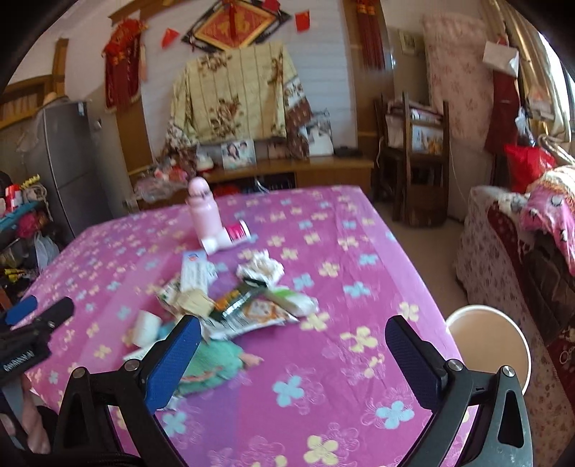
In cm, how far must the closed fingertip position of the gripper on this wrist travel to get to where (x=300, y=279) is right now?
27.0

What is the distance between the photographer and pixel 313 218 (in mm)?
599

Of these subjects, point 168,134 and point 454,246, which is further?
point 168,134

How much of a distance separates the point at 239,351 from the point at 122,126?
2263 millimetres

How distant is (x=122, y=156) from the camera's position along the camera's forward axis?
1520mm

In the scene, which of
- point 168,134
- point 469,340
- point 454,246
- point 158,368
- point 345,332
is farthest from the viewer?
point 168,134

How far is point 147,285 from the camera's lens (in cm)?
42.3

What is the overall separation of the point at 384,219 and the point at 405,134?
631 millimetres

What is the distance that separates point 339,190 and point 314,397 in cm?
69.8

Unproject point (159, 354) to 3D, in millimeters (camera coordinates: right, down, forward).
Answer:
(-53, 41, 73)

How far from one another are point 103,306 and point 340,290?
51.8 cm

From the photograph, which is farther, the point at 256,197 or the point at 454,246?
the point at 454,246

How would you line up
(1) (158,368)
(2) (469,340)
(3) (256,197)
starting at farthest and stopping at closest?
(3) (256,197)
(2) (469,340)
(1) (158,368)

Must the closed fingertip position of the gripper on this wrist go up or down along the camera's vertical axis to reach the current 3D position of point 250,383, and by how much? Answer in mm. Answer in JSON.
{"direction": "down", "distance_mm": 123}

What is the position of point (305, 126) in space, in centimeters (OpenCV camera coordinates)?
(11.4, -92.4, 139.9)

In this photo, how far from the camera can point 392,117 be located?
1200 mm

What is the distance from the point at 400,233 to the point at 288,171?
2.891 feet

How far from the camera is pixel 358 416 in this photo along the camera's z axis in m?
0.190

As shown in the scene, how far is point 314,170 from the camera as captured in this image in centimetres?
141.7

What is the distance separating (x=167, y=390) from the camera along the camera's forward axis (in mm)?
68

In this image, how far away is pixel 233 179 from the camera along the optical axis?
153.3 cm

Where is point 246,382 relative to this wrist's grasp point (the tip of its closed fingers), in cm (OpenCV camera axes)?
(-5.5, 12.3, 11.4)

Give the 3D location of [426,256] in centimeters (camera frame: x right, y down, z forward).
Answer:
(78.6, 0.8, 110.1)

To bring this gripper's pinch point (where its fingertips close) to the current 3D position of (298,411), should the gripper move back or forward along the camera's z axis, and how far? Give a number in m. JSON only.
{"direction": "forward", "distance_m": 0.078}

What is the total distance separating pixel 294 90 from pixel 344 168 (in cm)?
66.7

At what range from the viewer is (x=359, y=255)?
44.1 cm
